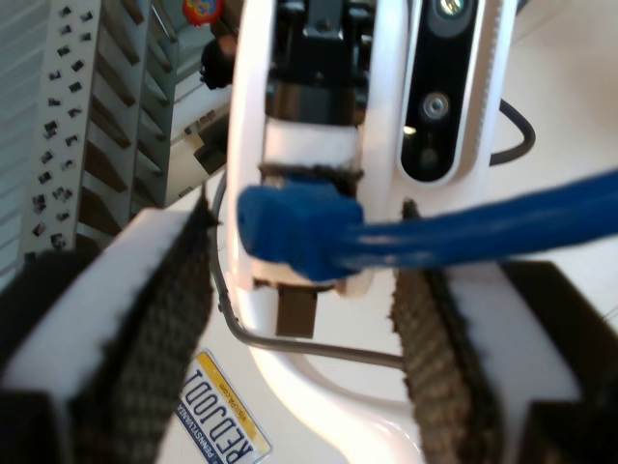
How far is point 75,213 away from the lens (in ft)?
10.538

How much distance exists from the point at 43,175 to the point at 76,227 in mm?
341

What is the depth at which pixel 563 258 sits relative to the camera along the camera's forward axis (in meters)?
1.466

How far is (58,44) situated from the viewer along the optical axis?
3.454 meters

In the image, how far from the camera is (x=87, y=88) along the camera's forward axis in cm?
338.4

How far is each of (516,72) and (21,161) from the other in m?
2.985

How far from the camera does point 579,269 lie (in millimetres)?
1460

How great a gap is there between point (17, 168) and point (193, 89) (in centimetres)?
179.3

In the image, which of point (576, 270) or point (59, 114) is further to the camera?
point (59, 114)

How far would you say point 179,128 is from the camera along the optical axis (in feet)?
15.878

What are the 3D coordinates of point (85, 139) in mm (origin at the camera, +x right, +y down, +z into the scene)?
(-1295, -507, 3327)

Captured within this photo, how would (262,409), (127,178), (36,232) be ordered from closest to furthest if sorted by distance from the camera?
1. (262,409)
2. (36,232)
3. (127,178)

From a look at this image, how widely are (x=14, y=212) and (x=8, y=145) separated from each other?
41.3 centimetres

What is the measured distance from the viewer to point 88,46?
3460mm

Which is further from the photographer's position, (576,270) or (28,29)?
(28,29)

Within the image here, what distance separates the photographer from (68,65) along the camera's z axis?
341.6 cm

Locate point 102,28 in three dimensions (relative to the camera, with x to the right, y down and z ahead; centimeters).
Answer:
(-128.2, -121.1, 356.6)
